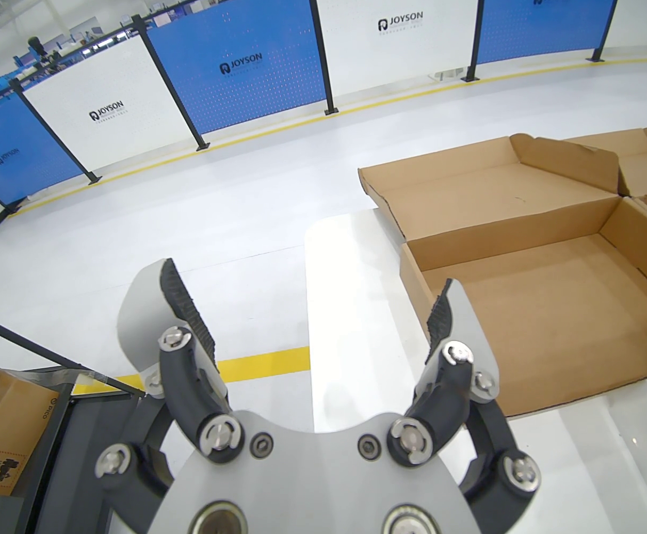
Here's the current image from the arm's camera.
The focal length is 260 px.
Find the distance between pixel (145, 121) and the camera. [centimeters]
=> 238.3 cm
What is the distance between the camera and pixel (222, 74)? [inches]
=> 89.5 in
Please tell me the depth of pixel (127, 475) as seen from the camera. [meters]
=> 0.057 m
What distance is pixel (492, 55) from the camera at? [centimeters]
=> 240.0 cm
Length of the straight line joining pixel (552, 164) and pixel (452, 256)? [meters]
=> 0.271 m
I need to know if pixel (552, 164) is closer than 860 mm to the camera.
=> yes
